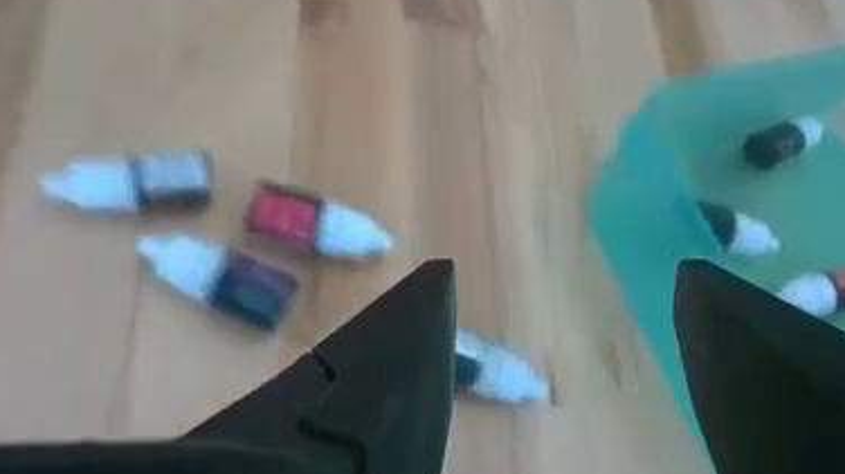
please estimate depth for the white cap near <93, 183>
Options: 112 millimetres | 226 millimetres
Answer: 226 millimetres
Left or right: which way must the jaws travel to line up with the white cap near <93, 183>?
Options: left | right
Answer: left
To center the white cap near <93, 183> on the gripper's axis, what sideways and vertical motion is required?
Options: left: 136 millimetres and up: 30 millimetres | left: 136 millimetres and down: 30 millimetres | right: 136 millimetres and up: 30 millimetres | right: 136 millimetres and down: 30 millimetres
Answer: left: 136 millimetres and down: 30 millimetres
